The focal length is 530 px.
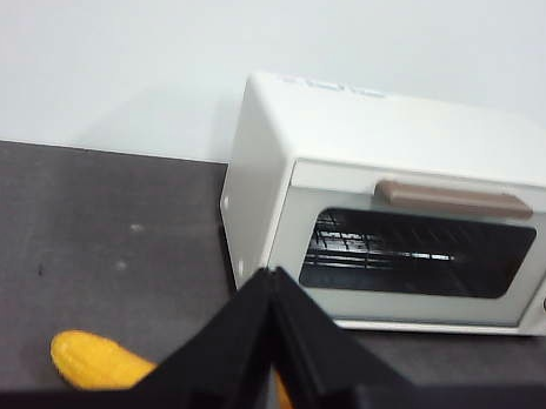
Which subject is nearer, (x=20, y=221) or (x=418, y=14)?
(x=20, y=221)

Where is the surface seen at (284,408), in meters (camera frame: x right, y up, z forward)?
(0.002, -0.040, 0.108)

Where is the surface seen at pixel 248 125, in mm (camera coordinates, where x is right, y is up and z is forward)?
(-26, 84, 561)

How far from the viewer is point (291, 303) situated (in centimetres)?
10.9

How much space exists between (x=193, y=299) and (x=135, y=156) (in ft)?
1.043

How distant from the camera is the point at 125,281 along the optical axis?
21.77 inches

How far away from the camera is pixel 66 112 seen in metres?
0.743

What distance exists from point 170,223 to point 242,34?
0.935 ft

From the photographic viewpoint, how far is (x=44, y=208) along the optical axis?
2.069 feet

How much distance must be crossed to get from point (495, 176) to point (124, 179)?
0.478 meters

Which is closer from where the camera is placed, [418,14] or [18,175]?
[18,175]

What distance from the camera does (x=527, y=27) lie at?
80.8cm

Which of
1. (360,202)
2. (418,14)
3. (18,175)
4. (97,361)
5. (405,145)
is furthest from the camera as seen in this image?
(418,14)

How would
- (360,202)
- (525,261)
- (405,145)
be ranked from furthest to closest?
(525,261) → (405,145) → (360,202)

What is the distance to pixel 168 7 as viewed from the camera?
2.289ft

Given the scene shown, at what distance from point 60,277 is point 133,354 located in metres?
0.153

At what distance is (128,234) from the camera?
2.051ft

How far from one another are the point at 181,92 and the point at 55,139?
0.629 feet

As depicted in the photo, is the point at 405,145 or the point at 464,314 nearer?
the point at 405,145

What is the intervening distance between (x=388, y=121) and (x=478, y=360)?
0.873ft

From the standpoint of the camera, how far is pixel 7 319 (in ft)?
1.562

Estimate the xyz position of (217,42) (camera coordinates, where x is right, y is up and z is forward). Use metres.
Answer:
(-0.078, 0.226, 0.734)

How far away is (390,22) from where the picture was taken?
764 millimetres
